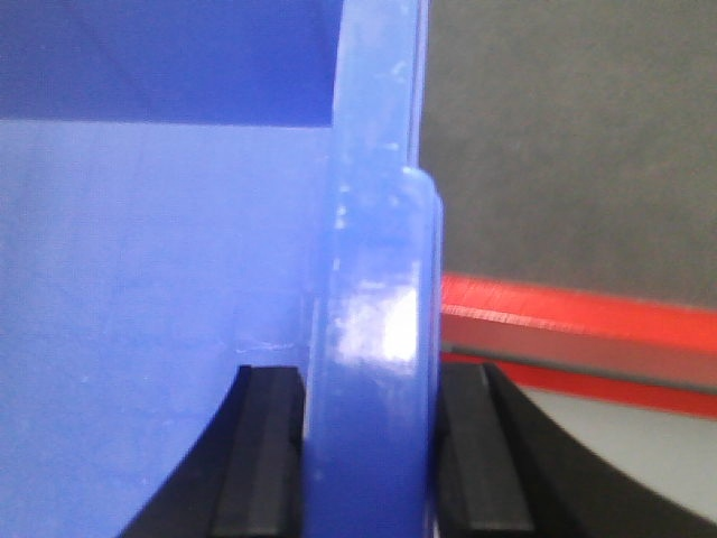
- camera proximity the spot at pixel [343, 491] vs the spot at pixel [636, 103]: the spot at pixel [343, 491]
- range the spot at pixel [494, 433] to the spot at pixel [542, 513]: 2cm
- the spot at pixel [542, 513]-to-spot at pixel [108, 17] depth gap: 17cm
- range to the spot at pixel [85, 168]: 31cm
